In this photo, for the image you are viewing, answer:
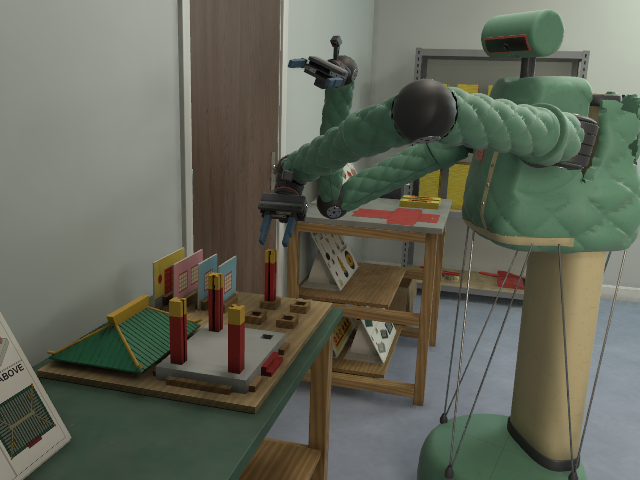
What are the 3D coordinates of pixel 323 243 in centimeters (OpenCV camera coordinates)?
(1.6, 1.6, 287.5)

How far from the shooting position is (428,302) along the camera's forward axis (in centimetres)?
256.3

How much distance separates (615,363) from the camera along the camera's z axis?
318.3 centimetres

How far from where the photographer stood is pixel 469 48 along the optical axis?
13.417ft

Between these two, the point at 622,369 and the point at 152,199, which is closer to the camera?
the point at 152,199

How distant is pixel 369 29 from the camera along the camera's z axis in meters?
4.101

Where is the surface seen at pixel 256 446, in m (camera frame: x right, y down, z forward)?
(-0.099, 0.321, 0.953)

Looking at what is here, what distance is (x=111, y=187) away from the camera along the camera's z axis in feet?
4.521

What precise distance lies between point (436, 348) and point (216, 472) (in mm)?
2566

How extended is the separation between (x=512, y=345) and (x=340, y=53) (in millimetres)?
1861

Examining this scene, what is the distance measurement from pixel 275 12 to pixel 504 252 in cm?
266.7

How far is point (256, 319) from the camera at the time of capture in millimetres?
1355

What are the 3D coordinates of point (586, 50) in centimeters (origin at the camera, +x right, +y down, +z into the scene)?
(153.8, -109.3, 353.9)

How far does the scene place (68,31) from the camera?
46.83 inches

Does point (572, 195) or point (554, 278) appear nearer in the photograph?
point (572, 195)

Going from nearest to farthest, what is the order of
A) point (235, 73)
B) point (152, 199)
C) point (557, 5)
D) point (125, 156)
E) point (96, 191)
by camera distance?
point (96, 191) < point (125, 156) < point (152, 199) < point (235, 73) < point (557, 5)

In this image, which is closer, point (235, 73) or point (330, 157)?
point (330, 157)

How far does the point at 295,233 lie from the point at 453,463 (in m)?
1.187

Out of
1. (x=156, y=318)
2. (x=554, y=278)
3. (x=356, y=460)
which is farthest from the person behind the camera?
(x=356, y=460)

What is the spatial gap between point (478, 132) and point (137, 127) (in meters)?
0.793

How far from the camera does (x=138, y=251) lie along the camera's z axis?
1.515 metres

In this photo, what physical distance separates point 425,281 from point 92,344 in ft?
5.428

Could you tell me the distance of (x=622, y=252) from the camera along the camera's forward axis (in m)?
4.127
